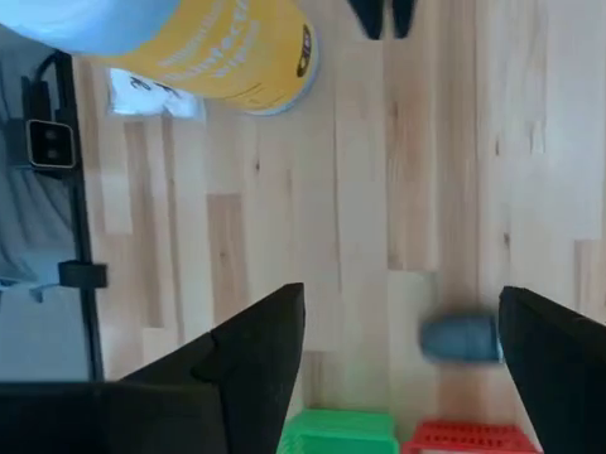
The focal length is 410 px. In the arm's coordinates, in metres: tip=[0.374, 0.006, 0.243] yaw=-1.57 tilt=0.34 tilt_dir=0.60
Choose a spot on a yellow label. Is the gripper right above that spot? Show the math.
Yellow label: at (229, 51)
Where the gripper would land: (432, 228)
Gap right in the picture ≈ -0.115 m
Gap up in the picture ≈ 0.112 m
Picture right, in the arm's axes = (cos(yaw), sin(yaw)) = (cos(-1.57), sin(-1.57)) = (0.001, -1.000)
Picture up, in the arm's axes = (-sin(yaw), cos(yaw)) = (1.000, 0.001)
Move = gap right · picture right + gap up · picture up = -0.115 · (0.001, -1.000) + 0.112 · (1.000, 0.001) = (0.112, 0.115) m
Target = tip + move = (0.374, 0.006) + (0.112, 0.115) = (0.486, 0.121) m
Length of the move = √(0.112² + 0.115²) = 0.161 m
Lined up (within 0.02 m)? 0.161 ≥ 0.02, so no
